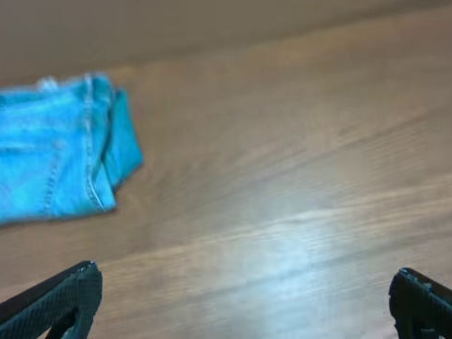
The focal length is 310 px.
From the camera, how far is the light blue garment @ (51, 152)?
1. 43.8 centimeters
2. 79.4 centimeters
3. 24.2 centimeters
1.
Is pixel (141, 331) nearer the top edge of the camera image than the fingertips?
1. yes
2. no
2.
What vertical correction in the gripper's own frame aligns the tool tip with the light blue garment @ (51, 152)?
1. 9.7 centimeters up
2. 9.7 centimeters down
2.
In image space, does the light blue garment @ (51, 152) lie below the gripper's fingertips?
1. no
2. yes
1.
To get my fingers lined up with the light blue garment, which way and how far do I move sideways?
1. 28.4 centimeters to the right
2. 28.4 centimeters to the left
2.
